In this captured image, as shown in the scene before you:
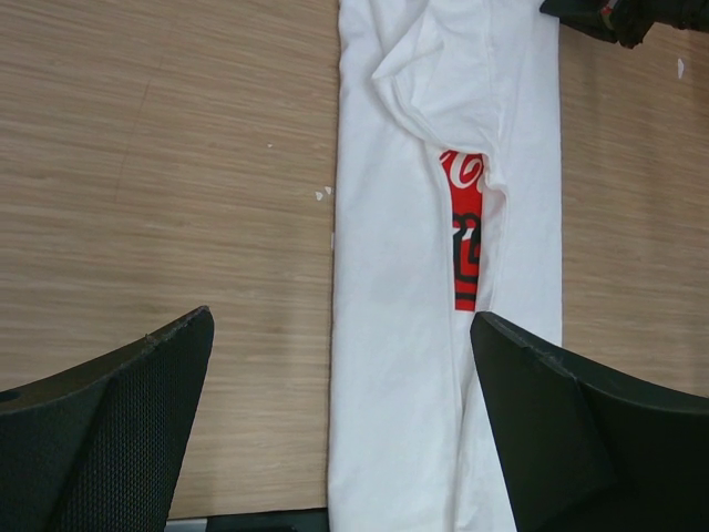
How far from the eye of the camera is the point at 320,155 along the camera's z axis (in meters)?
0.385

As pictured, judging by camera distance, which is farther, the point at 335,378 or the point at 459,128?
the point at 459,128

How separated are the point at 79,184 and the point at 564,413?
0.353 meters

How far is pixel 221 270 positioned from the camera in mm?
347

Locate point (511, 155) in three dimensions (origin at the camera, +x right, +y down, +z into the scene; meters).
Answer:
(0.162, -0.117, 0.451)

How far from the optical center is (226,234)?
0.352 metres

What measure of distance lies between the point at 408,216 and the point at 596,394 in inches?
13.20

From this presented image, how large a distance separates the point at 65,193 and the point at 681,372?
0.647 metres

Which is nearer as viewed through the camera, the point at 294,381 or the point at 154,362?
the point at 154,362

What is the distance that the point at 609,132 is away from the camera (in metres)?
0.506

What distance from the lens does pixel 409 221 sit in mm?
406

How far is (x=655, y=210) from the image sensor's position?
1.694 ft

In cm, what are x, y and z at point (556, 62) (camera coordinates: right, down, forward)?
(22.7, -23.2, 48.6)

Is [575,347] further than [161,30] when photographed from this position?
Yes

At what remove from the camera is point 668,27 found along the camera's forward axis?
561mm

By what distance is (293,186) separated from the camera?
0.374 metres

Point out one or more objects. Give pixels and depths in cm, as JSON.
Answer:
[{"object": "strip", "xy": [388, 334], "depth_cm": 38.7}]

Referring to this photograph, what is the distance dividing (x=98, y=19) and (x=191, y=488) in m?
0.369
